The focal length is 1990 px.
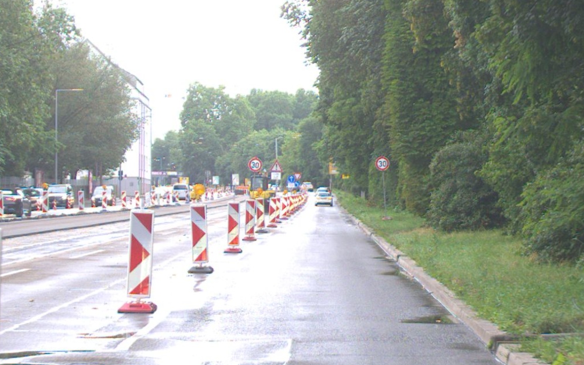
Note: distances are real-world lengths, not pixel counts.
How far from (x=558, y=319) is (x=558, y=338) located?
0.71 meters

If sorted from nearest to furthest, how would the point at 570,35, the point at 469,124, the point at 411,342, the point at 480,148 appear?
the point at 411,342
the point at 570,35
the point at 480,148
the point at 469,124

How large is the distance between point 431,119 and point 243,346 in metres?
44.4

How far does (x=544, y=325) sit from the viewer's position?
20238 mm

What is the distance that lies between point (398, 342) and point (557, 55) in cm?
1180

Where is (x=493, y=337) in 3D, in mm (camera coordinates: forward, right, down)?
(20461, 2084, 1588)

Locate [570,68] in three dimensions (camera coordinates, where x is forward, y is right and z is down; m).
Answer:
(31.26, 4.38, -1.78)

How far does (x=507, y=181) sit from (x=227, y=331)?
37109 mm

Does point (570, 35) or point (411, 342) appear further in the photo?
point (570, 35)

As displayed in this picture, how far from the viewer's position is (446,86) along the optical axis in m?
63.5

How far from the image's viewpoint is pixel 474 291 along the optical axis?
2648 cm

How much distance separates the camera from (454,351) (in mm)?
18758

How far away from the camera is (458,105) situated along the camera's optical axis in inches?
2472

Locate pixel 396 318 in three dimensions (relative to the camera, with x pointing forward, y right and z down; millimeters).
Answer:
(23198, 1216, 1585)

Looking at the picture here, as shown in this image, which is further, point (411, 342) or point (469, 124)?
point (469, 124)

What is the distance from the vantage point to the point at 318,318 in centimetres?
2304

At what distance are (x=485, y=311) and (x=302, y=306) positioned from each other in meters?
3.08

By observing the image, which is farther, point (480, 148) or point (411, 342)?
point (480, 148)

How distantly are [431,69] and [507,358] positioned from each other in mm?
45697

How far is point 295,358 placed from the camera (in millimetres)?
18083

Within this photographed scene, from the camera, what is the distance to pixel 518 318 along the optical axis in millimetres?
20422

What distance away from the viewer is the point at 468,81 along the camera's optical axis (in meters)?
63.0

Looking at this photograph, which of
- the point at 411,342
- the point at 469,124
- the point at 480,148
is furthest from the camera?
the point at 469,124
